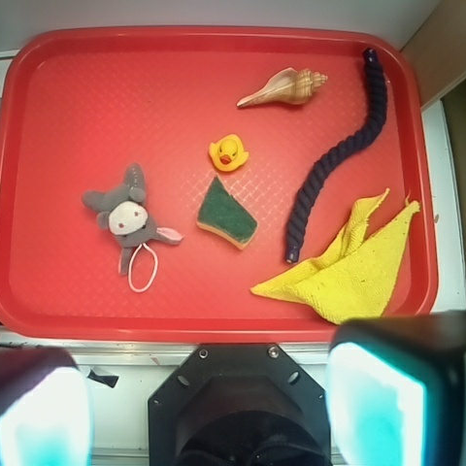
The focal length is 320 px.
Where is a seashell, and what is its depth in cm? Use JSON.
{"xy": [285, 89], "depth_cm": 30.0}
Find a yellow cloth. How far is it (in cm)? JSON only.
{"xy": [349, 268], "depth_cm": 26.9}
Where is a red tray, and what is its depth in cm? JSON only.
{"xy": [62, 69], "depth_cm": 31.9}
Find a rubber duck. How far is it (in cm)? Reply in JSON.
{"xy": [227, 152], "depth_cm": 29.4}
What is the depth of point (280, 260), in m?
0.30
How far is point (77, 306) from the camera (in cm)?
29.1
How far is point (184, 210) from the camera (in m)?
0.30
